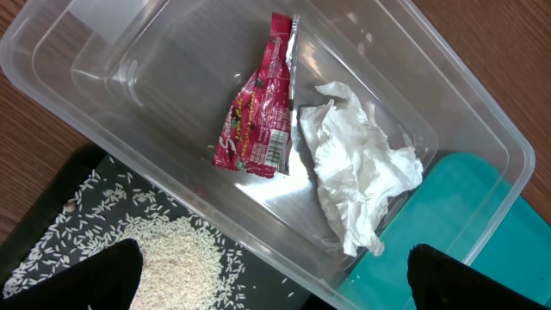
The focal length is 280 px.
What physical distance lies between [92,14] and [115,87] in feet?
0.229

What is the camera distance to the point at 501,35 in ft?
1.054

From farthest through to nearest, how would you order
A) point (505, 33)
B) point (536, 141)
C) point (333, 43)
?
1. point (536, 141)
2. point (505, 33)
3. point (333, 43)

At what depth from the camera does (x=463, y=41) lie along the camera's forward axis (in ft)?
1.023

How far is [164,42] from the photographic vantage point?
0.798 ft

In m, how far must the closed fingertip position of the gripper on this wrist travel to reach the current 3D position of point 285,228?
0.198

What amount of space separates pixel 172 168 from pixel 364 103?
18.7 cm

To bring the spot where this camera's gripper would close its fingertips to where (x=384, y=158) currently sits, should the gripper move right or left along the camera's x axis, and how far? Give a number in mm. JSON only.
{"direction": "right", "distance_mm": 97}

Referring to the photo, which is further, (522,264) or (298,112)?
(522,264)

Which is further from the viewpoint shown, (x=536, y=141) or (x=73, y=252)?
(x=536, y=141)

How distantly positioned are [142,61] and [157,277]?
198 millimetres

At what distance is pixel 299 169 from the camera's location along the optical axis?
11.15 inches

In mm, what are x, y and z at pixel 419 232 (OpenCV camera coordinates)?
(166, 89, 326)

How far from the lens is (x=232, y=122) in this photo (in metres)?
0.238

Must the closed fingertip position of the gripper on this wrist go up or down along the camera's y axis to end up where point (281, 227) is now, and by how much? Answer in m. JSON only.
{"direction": "down", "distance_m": 0.040}

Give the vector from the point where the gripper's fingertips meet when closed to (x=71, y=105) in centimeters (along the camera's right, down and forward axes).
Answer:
(-11.5, -6.2, 6.0)

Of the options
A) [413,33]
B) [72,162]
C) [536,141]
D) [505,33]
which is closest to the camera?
[413,33]

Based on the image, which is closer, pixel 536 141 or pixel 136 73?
pixel 136 73

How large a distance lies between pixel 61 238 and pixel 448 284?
29.1cm

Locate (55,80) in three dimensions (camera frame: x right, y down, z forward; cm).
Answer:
(-14.7, -5.0, 18.3)

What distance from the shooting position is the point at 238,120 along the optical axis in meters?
0.241

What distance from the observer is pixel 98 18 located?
18.9 centimetres

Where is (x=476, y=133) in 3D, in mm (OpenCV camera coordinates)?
(170, -19, 238)

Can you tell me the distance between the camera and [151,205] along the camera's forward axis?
25.5 cm

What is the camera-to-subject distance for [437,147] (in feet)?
1.011

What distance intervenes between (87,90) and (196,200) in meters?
0.141

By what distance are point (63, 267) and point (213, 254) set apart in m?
0.130
